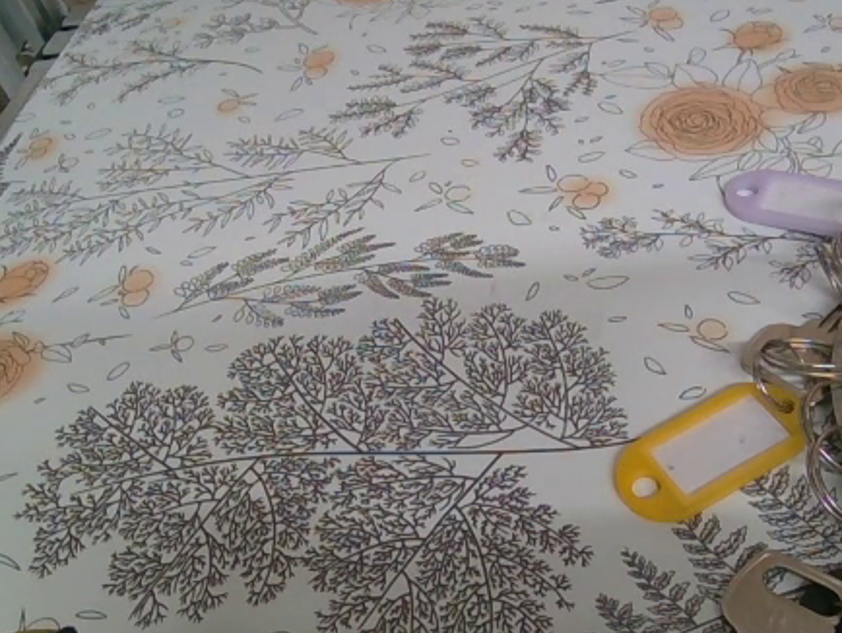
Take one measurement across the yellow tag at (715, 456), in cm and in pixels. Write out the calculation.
True span ≈ 2.2 cm
Edge pixels: (688, 409), (734, 490)
Span in pixels = √((734 - 688)² + (490 - 409)²) = 93 px
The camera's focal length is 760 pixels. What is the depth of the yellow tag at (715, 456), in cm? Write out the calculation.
Distance = focal length · true span / span in pixels = 760 · 2.2 / 93 = 18.0 cm
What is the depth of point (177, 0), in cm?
37.1
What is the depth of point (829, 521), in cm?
16.2
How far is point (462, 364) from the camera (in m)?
0.20
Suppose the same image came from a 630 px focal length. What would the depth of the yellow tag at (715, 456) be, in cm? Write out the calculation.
Distance = focal length · true span / span in pixels = 630 · 2.2 / 93 = 14.9 cm
